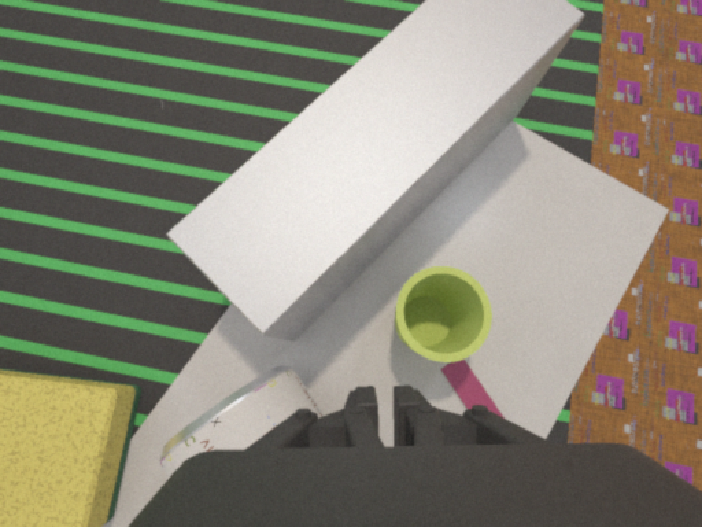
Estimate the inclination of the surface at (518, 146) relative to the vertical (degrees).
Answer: 90
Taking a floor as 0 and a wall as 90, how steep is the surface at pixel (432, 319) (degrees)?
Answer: 0
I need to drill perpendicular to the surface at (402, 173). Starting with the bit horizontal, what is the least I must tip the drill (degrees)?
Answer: 90
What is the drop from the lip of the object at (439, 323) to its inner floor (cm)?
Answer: 5.2
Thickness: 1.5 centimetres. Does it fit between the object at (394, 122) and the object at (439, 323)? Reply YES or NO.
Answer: YES.
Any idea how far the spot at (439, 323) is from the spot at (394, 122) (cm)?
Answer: 12.5
